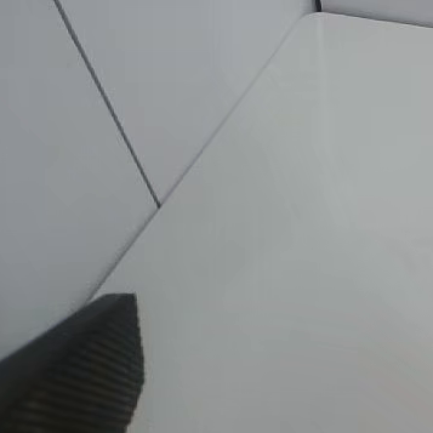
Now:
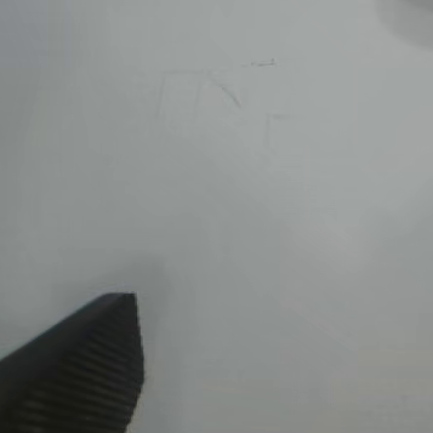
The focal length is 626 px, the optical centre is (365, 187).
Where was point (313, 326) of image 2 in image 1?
out of view
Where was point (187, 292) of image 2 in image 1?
[350, 410]
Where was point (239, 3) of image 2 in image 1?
[424, 194]
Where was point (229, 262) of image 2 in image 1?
[386, 394]
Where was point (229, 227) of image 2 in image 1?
[390, 366]
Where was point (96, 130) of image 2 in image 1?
[305, 269]
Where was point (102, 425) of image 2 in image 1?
on the gripper
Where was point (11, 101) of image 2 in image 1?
[250, 236]
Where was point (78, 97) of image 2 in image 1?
[296, 243]
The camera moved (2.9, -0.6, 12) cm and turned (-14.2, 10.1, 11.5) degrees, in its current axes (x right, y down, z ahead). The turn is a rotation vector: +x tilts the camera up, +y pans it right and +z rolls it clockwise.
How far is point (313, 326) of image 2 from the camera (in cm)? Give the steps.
Match in image 1: out of view, so can't triangulate
Depth ≈ 34.4 cm
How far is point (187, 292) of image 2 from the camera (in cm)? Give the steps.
Match in image 1: (350, 410)
Lens distortion: small
Corrected for the turn = (350, 410) rotated by (14.2, -10.1, -11.5) degrees = (270, 258)
Shift in x = 270 - 187 = 83 px
Pixels from centre = 270 - 365 = -95 px
Depth = (focal length × move right - pixels from centre × move ahead) / shift = (626 × 2.9 - (-95) × 12) / 83 = (1815.4 - (-1140)) / 83 = 2955.4 / 83 = 35.6 cm
